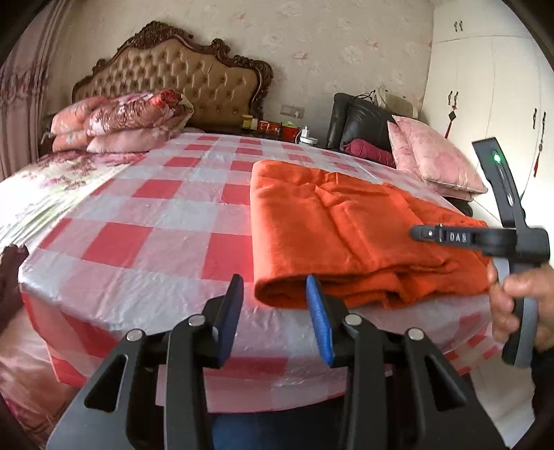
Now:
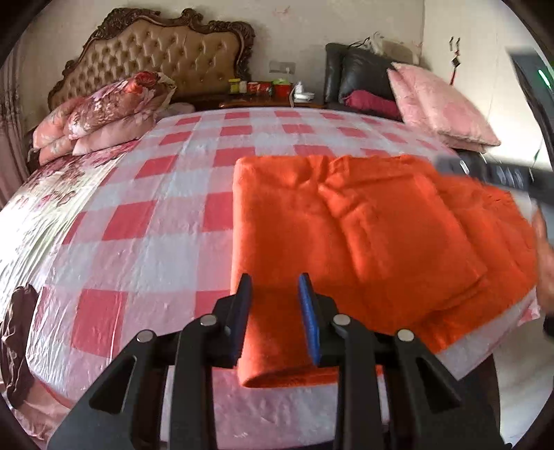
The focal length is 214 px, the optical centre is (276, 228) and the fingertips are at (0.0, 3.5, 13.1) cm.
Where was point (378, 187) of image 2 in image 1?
[360, 196]
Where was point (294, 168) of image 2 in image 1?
[298, 172]
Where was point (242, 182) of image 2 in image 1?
[259, 175]
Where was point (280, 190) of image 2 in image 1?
[287, 185]
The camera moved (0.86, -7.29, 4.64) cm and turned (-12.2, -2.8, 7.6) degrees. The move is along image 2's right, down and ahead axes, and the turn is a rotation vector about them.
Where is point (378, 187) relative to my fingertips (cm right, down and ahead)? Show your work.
Same point in image 1: (360, 196)
Lens distortion: small
Corrected for the turn = (360, 196) rotated by (12.2, 2.8, -7.6) degrees = (370, 133)
Shift in y = 133 - 187 = -54 px
Pixels from centre = 133 - 228 = -95 px
Depth = (focal length * move down - pixels from centre * move ahead) / shift = (214 * (-7.29) - (-95) * 4.64) / (-54) = (-1560.06 - (-440.8)) / (-54) = -1119.26 / (-54) = 20.7 cm
Right of the camera: about 10.9 cm
Down from the camera: about -4.3 cm
From the fingertips = (right, down, depth) - fingertips = (10.9, -4.3, 20.7) - (0.0, 3.5, 13.1) = (10.9, -7.8, 7.6) cm
Between the fingers? no
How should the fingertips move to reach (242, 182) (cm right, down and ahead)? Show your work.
Same point in image 1: (259, 175)
Lens distortion: small
Corrected for the turn = (259, 175) rotated by (12.2, 2.8, -7.6) degrees = (258, 126)
Shift in y = 126 - 182 = -56 px
Pixels from centre = 126 - 228 = -102 px
Depth = (focal length * move down - pixels from centre * move ahead) / shift = (214 * (-7.29) - (-102) * 4.64) / (-56) = (-1560.06 - (-473.28)) / (-56) = -1086.78 / (-56) = 19.4 cm
Right of the camera = (x - centre x) * depth / focal length = (242 - 276) * 19.4 / 214 = -3.1 cm
Down from the camera = (y - centre y) * depth / focal length = (182 - 228) * 19.4 / 214 = -4.2 cm
From the fingertips = (right, down, depth) - fingertips = (-3.1, -4.2, 19.4) - (0.0, 3.5, 13.1) = (-3.1, -7.7, 6.3) cm
Between the fingers? no
